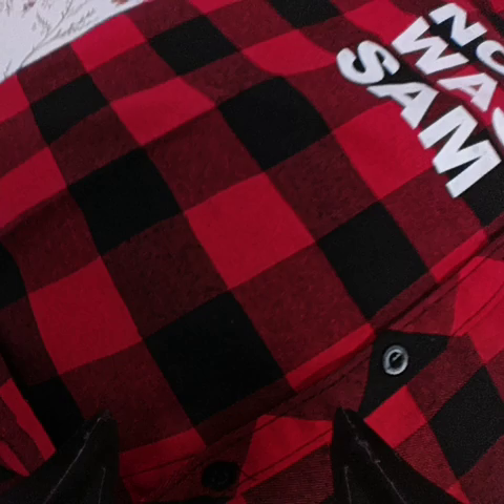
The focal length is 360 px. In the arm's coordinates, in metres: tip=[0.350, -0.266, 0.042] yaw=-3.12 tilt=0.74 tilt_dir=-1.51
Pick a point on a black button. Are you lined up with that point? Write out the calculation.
Black button: at (217, 475)
Where the gripper would land if lowered vertically: (228, 409)
Error right in the image ≈ -0.004 m
Error up in the image ≈ -0.026 m
Image right, in the arm's axes = (cos(yaw), sin(yaw)) = (cos(-3.12), sin(-3.12)) = (-1.000, -0.022)
Image up, in the arm's axes = (-sin(yaw), cos(yaw)) = (0.022, -1.000)
Move = error right · image right + error up · image up = -0.004 · (-1.000, -0.022) + (-0.026) · (0.022, -1.000) = (0.003, 0.026) m
Goal = tip + move = (0.350, -0.266) + (0.003, 0.026) = (0.353, -0.240) m
Length of the move = √(0.003² + 0.026²) = 0.026 m
Lined up (within 0.02 m)? 0.026 ≥ 0.02, so no
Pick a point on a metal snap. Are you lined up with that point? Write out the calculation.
Metal snap: at (396, 359)
Where the gripper would land if lowered vertically: (228, 409)
Error right in the image ≈ 0.067 m
Error up in the image ≈ 0.017 m
Image right, in the arm's axes = (cos(yaw), sin(yaw)) = (cos(-3.12), sin(-3.12)) = (-1.000, -0.022)
Image up, in the arm's axes = (-sin(yaw), cos(yaw)) = (0.022, -1.000)
Move = error right · image right + error up · image up = 0.067 · (-1.000, -0.022) + 0.017 · (0.022, -1.000) = (-0.067, -0.018) m
Goal = tip + move = (0.350, -0.266) + (-0.067, -0.018) = (0.283, -0.284) m
Length of the move = √((-0.067)² + (-0.018)²) = 0.069 m
Lined up (within 0.02 m)? 0.069 ≥ 0.02, so no
